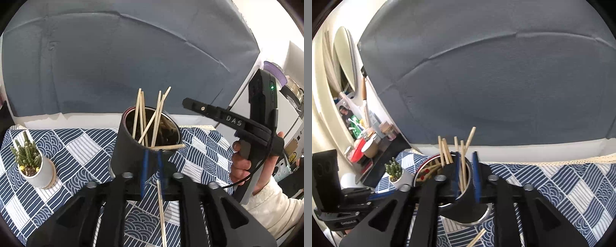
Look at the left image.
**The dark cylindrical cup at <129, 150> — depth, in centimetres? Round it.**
around 17 cm

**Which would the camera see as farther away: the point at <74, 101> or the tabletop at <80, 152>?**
the point at <74, 101>

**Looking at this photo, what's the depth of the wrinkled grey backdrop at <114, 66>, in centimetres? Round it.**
around 28 cm

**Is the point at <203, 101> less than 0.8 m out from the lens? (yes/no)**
yes

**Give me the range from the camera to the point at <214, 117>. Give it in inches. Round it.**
around 5 in

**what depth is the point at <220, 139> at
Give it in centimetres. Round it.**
around 54 cm

